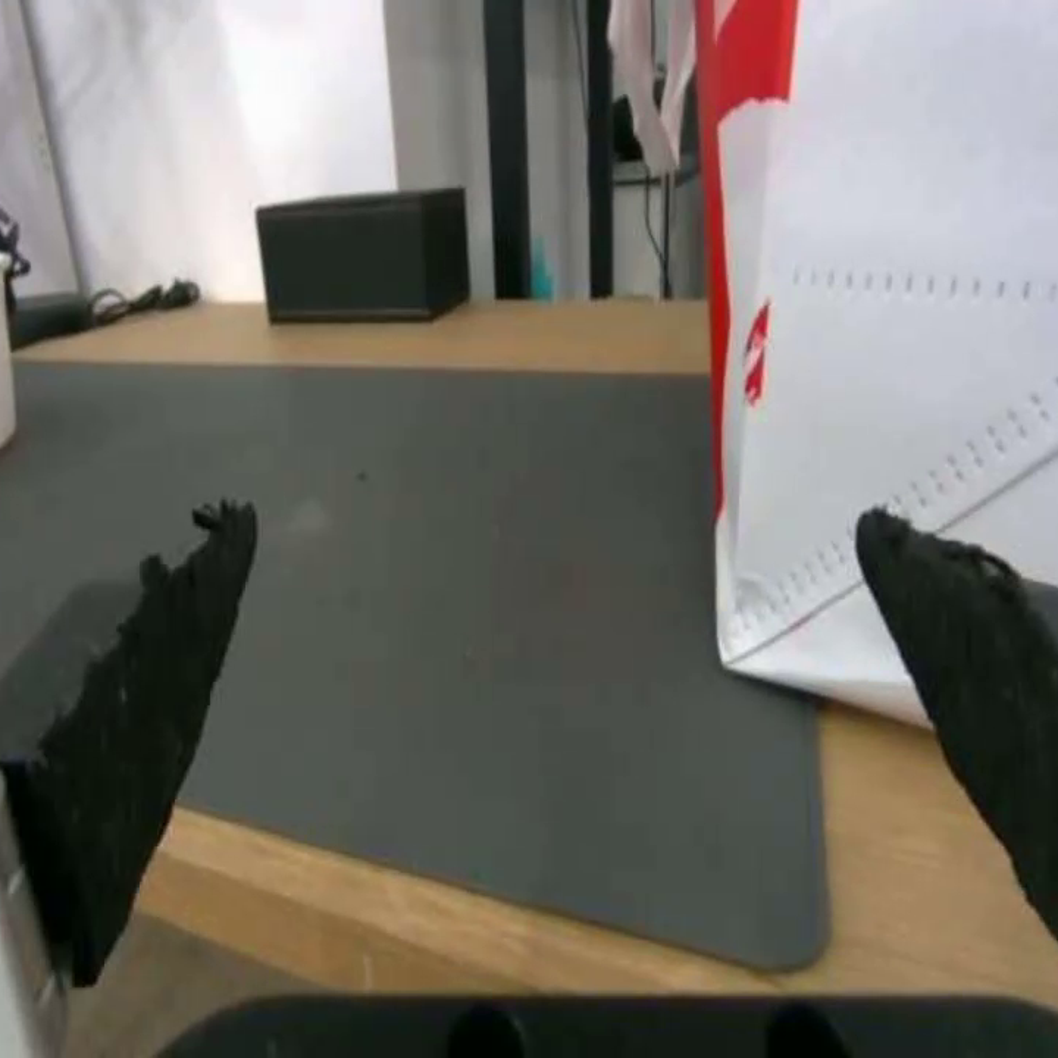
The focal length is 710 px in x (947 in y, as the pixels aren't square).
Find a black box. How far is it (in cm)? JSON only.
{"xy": [362, 254], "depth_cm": 75.1}
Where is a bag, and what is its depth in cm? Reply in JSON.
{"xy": [949, 185], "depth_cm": 17.4}
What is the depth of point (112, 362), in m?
0.720
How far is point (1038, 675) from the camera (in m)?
0.086
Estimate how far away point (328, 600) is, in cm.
31.9
